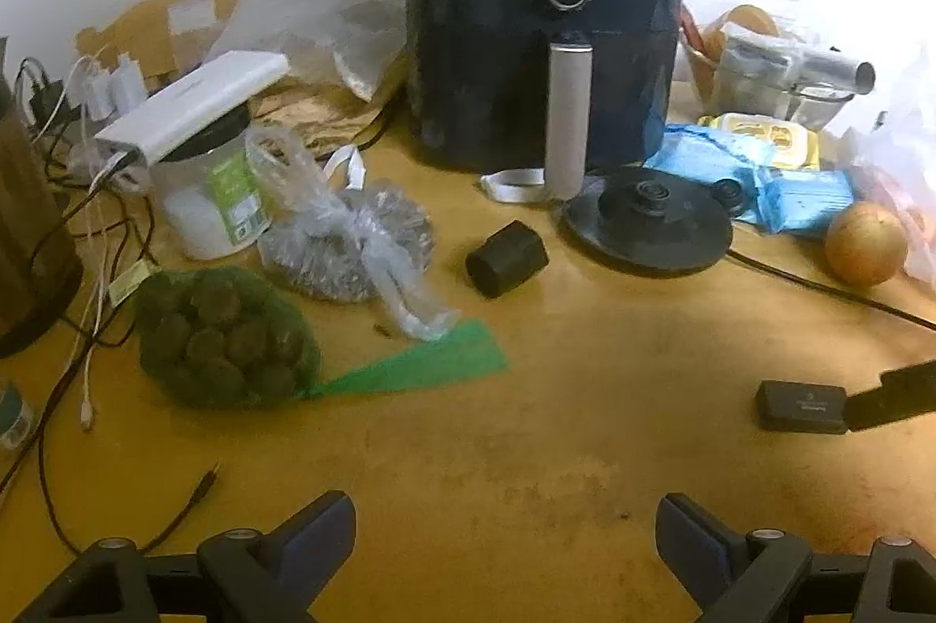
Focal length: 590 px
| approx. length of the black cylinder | 57mm |
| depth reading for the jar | 387mm |
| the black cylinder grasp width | 39mm |
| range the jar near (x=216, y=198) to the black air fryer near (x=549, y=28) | 279mm |
